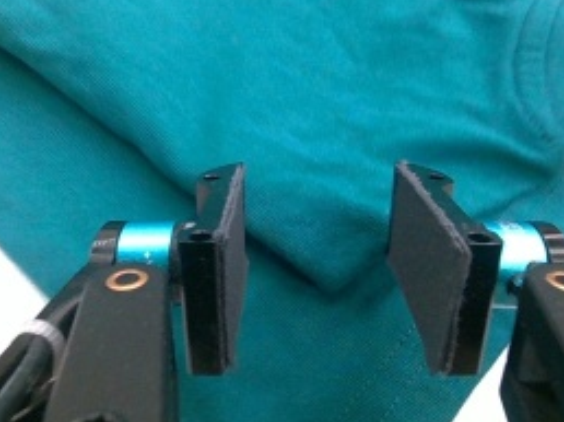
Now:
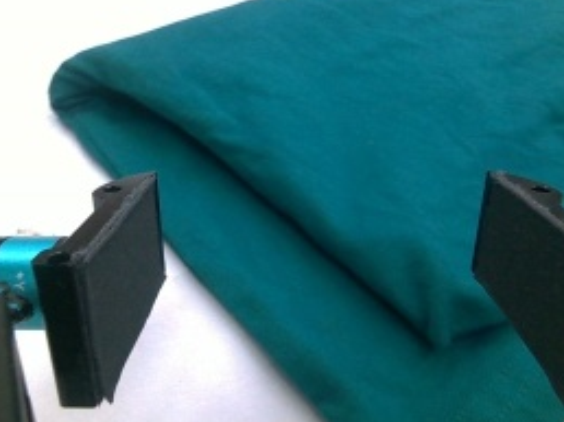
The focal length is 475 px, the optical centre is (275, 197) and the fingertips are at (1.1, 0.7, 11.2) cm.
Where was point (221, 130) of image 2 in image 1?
[30, 31]
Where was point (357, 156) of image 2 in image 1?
[218, 57]
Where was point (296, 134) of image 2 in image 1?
[136, 31]
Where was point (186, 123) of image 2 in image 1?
out of view
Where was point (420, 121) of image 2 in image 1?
[303, 7]
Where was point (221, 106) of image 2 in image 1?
out of view
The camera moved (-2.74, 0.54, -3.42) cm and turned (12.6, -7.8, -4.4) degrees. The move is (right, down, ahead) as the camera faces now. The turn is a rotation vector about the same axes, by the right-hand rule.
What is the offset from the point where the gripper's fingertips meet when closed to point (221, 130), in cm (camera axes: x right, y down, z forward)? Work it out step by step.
Match in image 1: (30, 31)
Lens distortion: small
Corrected for the turn = (30, 31) rotated by (-12.6, 7.8, 4.4) degrees = (125, 133)
Parallax in x = 125 - 221 = -96 px
Pixels from centre = 125 - 275 = -150 px
Depth = (focal length · move right - pixels from centre · move ahead) / parallax = (475 · (-2.74) - (-150) · (-3.42)) / (-96) = (-1301.5 - 513) / (-96) = -1814.5 / (-96) = 18.9 cm
Right of the camera = (x - centre x) · depth / focal length = (221 - 275) · 18.9 / 475 = -2.1 cm
Down from the camera = (y - centre y) · depth / focal length = (130 - 197) · 18.9 / 475 = -2.7 cm
From the fingertips = (right, down, depth) - fingertips = (-2.1, -2.7, 18.9) - (1.1, 0.7, 11.2) = (-3.2, -3.4, 7.7) cm
Is that point where the fingertips would close? no
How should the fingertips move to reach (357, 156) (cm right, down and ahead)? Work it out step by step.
Match in image 1: (218, 57)
Lens distortion: small
Corrected for the turn = (218, 57) rotated by (-12.6, 7.8, 4.4) degrees = (291, 164)
Parallax in x = 291 - 357 = -66 px
Pixels from centre = 291 - 275 = 16 px
Depth = (focal length · move right - pixels from centre · move ahead) / parallax = (475 · (-2.74) - 16 · (-3.42)) / (-66) = (-1301.5 - (-54.72)) / (-66) = -1246.78 / (-66) = 18.9 cm
Right of the camera = (x - centre x) · depth / focal length = (357 - 275) · 18.9 / 475 = 3.3 cm
Down from the camera = (y - centre y) · depth / focal length = (156 - 197) · 18.9 / 475 = -1.6 cm
From the fingertips = (right, down, depth) - fingertips = (3.3, -1.6, 18.9) - (1.1, 0.7, 11.2) = (2.2, -2.3, 7.7) cm
Is that point where the fingertips would close? no
